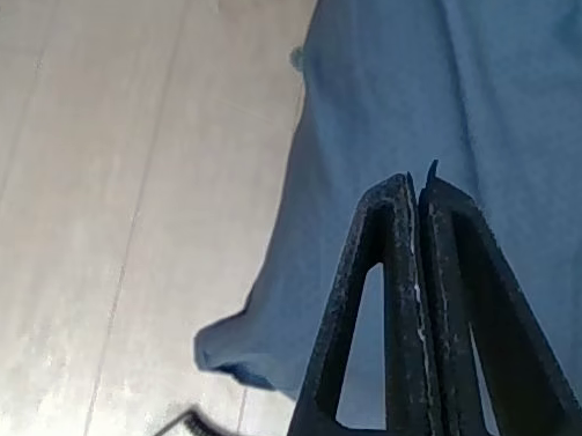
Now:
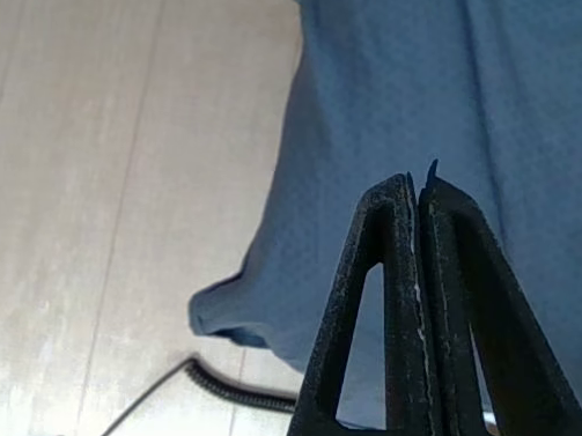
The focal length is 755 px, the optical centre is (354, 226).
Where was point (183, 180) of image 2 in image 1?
[186, 236]
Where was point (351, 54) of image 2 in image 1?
[350, 104]
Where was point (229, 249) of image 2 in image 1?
[229, 302]
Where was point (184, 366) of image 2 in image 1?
[183, 418]
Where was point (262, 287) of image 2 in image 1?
[265, 319]
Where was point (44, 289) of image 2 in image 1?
[47, 342]
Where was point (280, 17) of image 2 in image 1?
[281, 84]
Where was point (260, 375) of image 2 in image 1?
[259, 426]
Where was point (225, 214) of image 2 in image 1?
[226, 269]
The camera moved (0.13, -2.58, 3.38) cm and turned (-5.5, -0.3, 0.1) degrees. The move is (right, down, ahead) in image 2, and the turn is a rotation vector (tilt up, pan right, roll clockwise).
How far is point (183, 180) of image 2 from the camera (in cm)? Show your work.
In image 1: (186, 236)
Lens distortion: small
Corrected for the turn = (186, 236) rotated by (5.5, 0.3, -0.1) degrees = (190, 164)
Parallax in y = 164 - 180 = -16 px
Pixels from centre = 164 - 226 = -62 px
Depth = (focal length * move down - pixels from centre * move ahead) / parallax = (755 * (-2.58) - (-62) * 3.38) / (-16) = (-1947.9 - (-209.56)) / (-16) = -1738.34 / (-16) = 108.6 cm
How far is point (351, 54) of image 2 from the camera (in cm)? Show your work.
In image 1: (350, 104)
Lens distortion: small
Corrected for the turn = (350, 104) rotated by (5.5, 0.3, -0.1) degrees = (354, 28)
Parallax in y = 28 - 54 = -26 px
Pixels from centre = 28 - 226 = -198 px
Depth = (focal length * move down - pixels from centre * move ahead) / parallax = (755 * (-2.58) - (-198) * 3.38) / (-26) = (-1947.9 - (-669.24)) / (-26) = -1278.66 / (-26) = 49.2 cm
